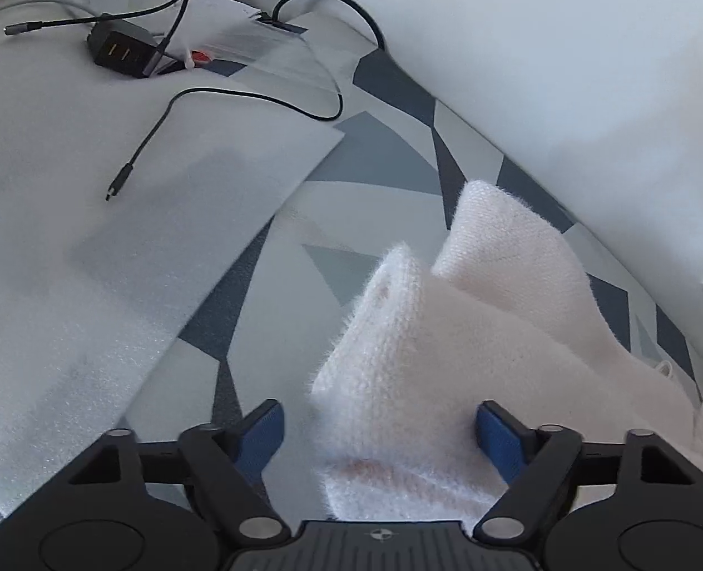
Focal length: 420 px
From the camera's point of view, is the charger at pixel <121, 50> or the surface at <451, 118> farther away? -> surface at <451, 118>
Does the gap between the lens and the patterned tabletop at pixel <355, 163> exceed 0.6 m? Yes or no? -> no
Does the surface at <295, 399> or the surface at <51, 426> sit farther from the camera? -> surface at <295, 399>
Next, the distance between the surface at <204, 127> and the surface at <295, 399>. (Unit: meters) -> 0.190
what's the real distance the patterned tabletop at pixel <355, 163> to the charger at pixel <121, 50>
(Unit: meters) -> 0.212
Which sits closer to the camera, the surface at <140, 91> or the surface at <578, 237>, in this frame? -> surface at <140, 91>
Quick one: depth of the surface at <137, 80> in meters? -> 0.247
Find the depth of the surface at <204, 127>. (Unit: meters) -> 0.256
